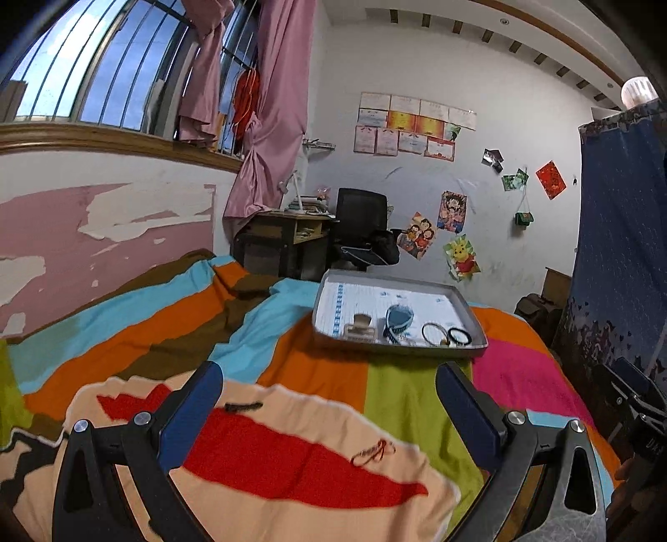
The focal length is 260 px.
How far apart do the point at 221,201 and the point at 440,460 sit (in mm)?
1346

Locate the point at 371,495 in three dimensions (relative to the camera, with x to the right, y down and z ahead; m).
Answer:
(0.049, 0.238, 0.227)

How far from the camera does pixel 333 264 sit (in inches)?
95.05

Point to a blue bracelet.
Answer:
(399, 317)

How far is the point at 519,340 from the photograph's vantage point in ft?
1.614

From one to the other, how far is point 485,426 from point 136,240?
101.4cm

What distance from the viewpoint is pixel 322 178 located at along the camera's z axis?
2.260 metres

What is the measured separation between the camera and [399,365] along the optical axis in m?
0.444

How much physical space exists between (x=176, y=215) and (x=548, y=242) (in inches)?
117.86

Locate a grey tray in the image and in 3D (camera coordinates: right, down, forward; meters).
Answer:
(470, 319), at (0.319, 0.064, 0.517)

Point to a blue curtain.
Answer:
[621, 250]

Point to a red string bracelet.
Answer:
[373,452]

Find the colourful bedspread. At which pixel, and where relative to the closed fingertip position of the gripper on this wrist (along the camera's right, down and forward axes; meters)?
(325,375), offset (-0.006, 0.107, 0.282)

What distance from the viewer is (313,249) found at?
2.393m

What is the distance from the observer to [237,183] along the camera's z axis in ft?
4.077

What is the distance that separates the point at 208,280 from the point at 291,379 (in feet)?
2.265

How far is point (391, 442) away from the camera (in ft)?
1.027

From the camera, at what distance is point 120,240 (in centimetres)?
64.3

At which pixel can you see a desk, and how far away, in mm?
[288, 234], 1268 mm

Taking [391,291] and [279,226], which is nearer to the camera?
[391,291]

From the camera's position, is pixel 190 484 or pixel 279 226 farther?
pixel 279 226

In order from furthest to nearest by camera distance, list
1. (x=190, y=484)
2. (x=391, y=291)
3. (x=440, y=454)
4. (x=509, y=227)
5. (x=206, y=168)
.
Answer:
(x=509, y=227)
(x=206, y=168)
(x=391, y=291)
(x=440, y=454)
(x=190, y=484)

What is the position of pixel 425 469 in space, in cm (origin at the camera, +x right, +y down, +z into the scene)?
(12.8, 23.9, 26.5)
